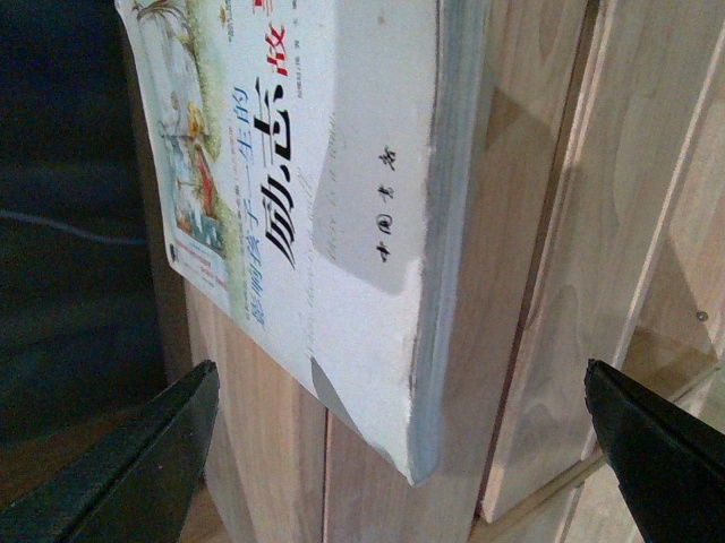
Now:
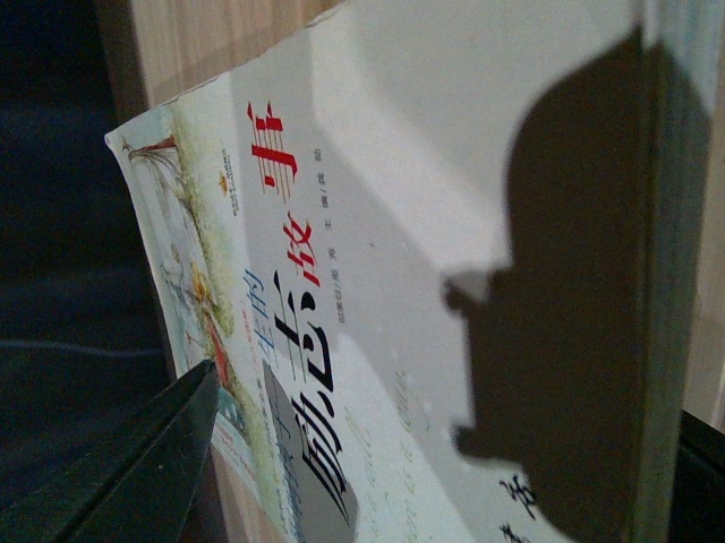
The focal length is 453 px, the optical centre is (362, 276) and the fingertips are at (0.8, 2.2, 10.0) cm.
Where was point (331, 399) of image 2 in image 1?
[289, 167]
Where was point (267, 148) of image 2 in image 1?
out of view
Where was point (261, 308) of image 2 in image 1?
[244, 116]
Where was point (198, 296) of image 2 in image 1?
[192, 135]
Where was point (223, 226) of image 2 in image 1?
[220, 56]
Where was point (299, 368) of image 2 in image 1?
[268, 154]
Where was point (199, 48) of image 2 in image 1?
out of view
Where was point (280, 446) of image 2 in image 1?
[249, 237]
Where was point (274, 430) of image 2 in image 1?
[246, 226]
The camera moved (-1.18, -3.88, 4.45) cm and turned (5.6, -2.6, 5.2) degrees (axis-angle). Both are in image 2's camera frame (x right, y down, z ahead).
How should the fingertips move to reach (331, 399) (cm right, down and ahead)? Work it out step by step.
Match in image 1: (289, 167)
Lens distortion: small
Without the rotation = (289, 167) rotated by (-5.6, 2.6, -5.2) degrees = (304, 219)
Shift in y = 219 - 399 = -180 px
Pixels from centre = 219 - 276 = -57 px
Depth = (focal length * move down - pixels from centre * move ahead) / shift = (453 * (-3.88) - (-57) * 4.45) / (-180) = (-1757.64 - (-253.65)) / (-180) = -1503.99 / (-180) = 8.4 cm
Right of the camera = (x - centre x) * depth / focal length = (331 - 362) * 8.4 / 453 = -0.6 cm
Down from the camera = (y - centre y) * depth / focal length = (399 - 276) * 8.4 / 453 = 2.3 cm
Offset = (right, down, depth) - fingertips = (-0.6, 2.3, 8.4) - (0.8, 2.2, 10.0) = (-1.4, 0.1, -1.6) cm
Between the fingers? yes
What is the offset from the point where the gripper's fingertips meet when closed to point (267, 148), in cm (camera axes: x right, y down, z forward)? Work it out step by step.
Match in image 1: out of view, so can't triangulate
Estimated depth ~ 8.9 cm
Right of the camera = (x - centre x) * depth / focal length = (267 - 362) * 8.9 / 453 = -1.9 cm
Down from the camera = (y - centre y) * depth / focal length = (148 - 276) * 8.9 / 453 = -2.5 cm
Offset = (right, down, depth) - fingertips = (-1.9, -2.5, 8.9) - (0.8, 2.2, 10.0) = (-2.7, -4.7, -1.1) cm
Between the fingers? no
